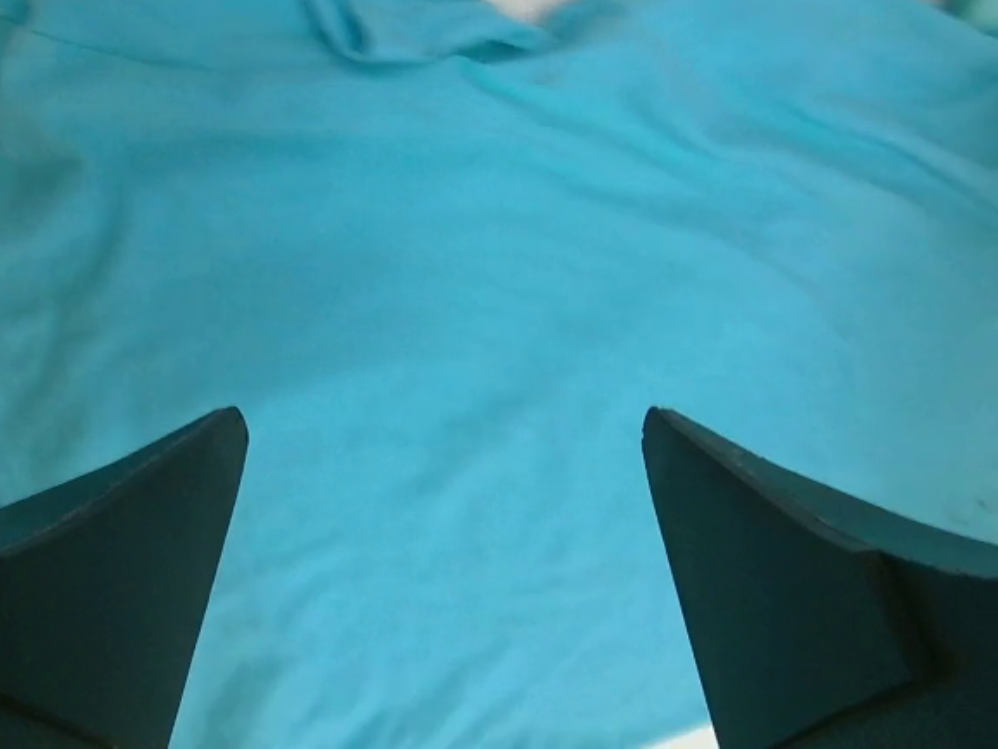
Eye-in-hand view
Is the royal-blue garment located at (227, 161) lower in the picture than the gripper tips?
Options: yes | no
no

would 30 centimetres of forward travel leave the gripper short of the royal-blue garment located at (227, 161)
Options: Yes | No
No

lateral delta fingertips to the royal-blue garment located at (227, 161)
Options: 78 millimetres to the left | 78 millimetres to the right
78 millimetres to the left

